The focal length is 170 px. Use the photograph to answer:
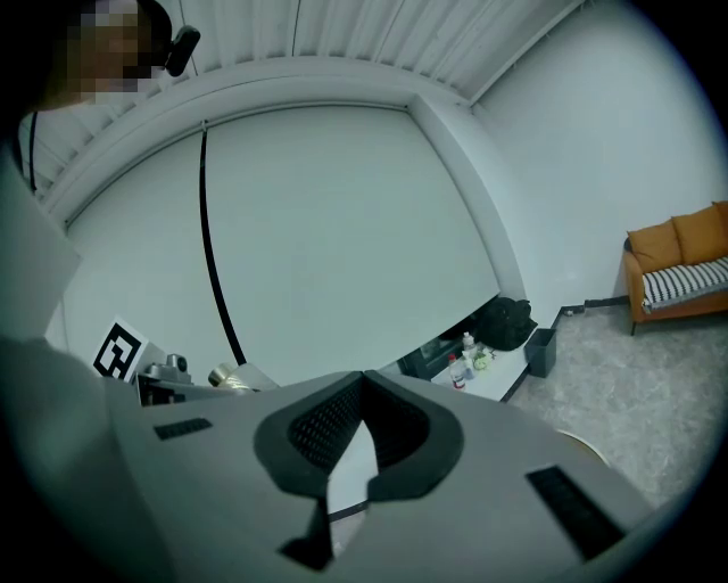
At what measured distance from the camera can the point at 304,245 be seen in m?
0.812

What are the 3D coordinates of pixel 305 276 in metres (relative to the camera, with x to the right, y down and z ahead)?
(-0.277, -0.051, 0.796)

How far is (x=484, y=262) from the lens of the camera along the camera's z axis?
1.166m

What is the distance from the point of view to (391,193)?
1.002m

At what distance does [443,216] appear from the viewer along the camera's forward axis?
110.0cm

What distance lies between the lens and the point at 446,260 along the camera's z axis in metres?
1.050

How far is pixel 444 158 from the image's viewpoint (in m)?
1.207

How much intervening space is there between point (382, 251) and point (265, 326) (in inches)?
27.75

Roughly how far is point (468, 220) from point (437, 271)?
58.9 centimetres

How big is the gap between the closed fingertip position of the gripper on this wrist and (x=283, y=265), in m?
0.778

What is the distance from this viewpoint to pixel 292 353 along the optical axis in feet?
2.403

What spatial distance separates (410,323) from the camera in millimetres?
915

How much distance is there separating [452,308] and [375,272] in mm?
554

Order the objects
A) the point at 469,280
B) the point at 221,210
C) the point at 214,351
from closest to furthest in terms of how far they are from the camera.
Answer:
the point at 214,351 → the point at 221,210 → the point at 469,280

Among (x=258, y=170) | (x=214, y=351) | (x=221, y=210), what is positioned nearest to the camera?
(x=214, y=351)

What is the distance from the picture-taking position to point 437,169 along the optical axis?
1176 millimetres

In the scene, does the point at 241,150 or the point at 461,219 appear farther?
the point at 461,219

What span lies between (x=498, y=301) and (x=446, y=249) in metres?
0.543

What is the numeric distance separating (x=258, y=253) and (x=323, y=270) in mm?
330

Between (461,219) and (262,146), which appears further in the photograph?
(461,219)

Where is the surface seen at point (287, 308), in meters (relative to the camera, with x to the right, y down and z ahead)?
(-0.353, 0.099, 0.754)

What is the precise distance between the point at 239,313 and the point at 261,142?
105.6cm

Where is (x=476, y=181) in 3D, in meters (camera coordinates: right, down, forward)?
(0.879, -0.819, 1.066)

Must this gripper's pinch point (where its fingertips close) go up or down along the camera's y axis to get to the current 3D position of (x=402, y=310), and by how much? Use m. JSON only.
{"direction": "down", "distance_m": 0.075}

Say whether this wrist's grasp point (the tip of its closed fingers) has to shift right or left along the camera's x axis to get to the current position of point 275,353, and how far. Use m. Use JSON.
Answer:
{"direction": "left", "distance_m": 0.396}

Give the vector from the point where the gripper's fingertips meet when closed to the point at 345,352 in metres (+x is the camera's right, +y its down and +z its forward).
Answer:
(-0.080, 0.267, 0.694)
